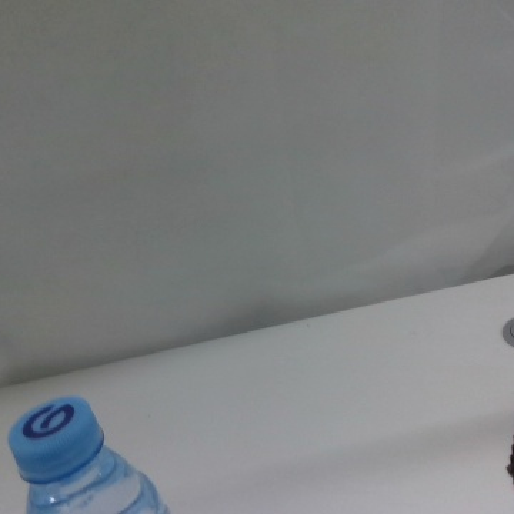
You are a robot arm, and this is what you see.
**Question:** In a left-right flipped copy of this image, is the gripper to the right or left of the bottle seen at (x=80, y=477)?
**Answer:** left

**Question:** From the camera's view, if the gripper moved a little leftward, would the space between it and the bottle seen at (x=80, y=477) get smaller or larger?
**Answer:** smaller

